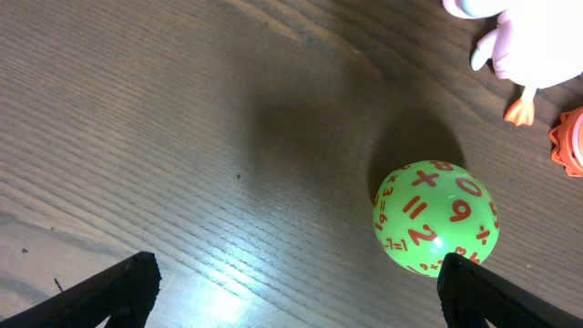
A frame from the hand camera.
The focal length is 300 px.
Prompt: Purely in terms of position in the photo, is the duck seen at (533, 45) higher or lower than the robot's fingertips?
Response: higher

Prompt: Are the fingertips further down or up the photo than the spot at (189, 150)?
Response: down

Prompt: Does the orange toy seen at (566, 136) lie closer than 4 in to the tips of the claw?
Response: no

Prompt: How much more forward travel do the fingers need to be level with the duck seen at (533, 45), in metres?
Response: 0.116 m

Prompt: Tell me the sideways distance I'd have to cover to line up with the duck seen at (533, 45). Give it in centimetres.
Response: 14.2 cm to the right

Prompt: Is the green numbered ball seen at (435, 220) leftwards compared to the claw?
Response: no

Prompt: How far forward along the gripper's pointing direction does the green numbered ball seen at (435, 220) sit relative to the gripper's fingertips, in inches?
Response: 1.8 in

